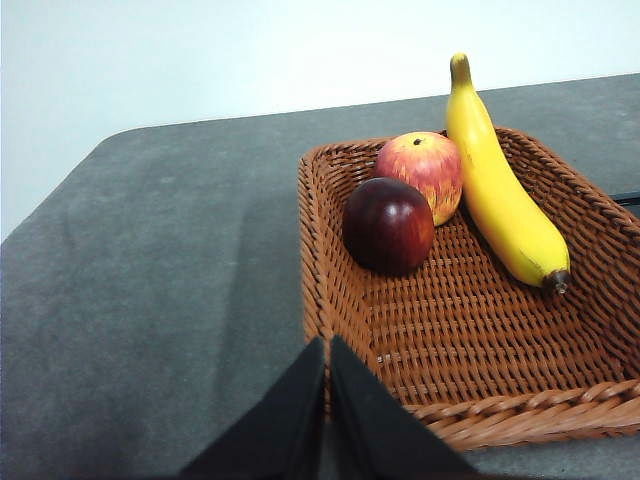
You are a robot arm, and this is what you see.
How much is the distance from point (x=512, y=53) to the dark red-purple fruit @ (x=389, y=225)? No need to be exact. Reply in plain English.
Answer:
552 millimeters or so.
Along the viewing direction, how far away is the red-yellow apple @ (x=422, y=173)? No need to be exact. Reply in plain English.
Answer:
Looks like 331 millimeters.
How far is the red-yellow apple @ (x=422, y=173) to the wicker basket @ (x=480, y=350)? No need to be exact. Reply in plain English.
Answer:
Estimated: 133 millimeters.
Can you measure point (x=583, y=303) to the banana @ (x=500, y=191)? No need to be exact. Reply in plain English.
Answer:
Somewhere around 96 millimeters.
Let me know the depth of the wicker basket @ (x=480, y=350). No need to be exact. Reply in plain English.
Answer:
I'd say 262 millimeters.
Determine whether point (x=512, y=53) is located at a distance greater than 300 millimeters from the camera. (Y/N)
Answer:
Y
